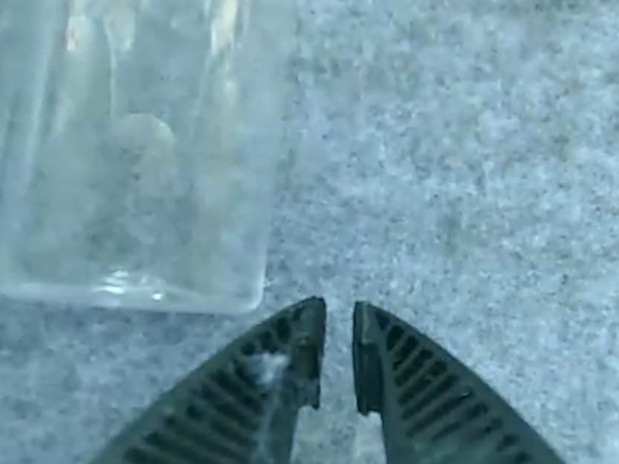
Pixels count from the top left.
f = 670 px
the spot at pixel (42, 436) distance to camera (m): 0.135
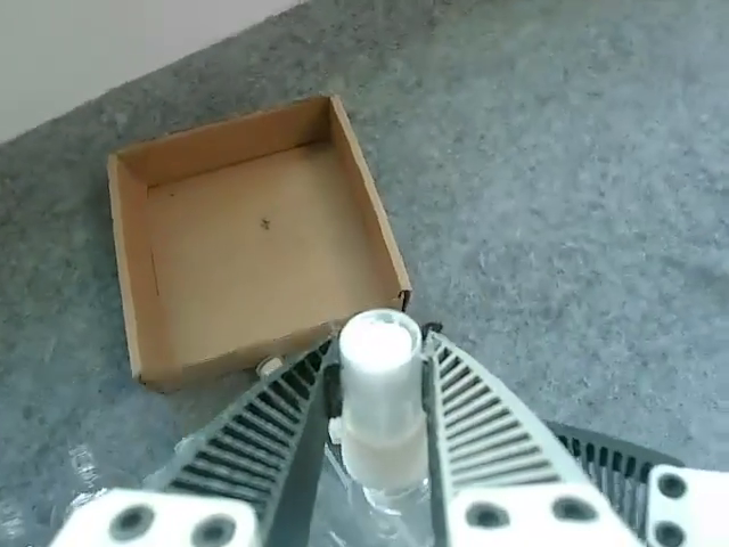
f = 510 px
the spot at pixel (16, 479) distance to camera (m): 0.283
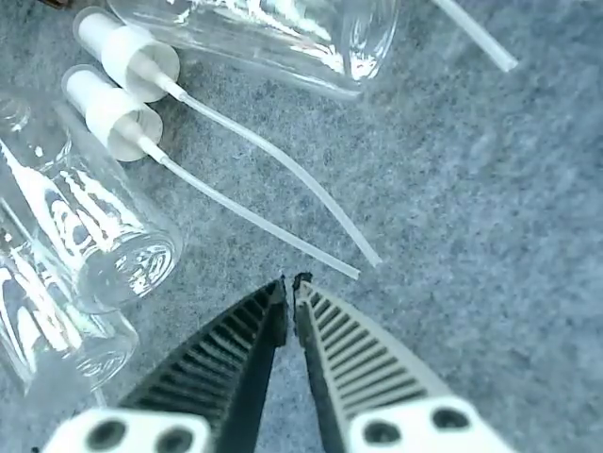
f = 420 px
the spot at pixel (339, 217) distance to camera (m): 0.136
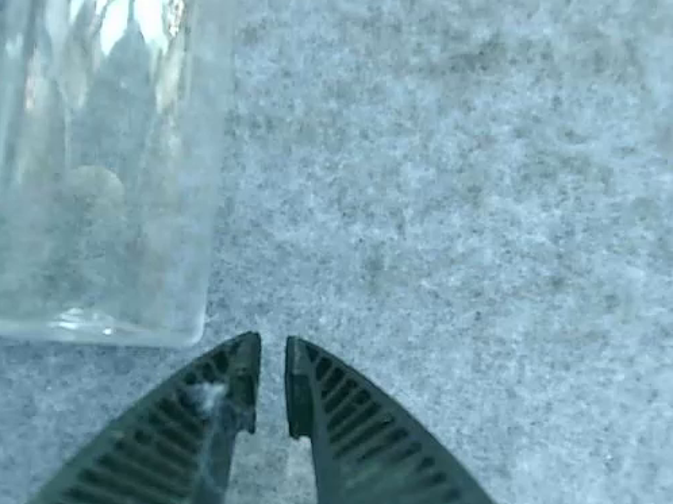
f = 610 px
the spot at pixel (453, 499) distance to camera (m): 0.086
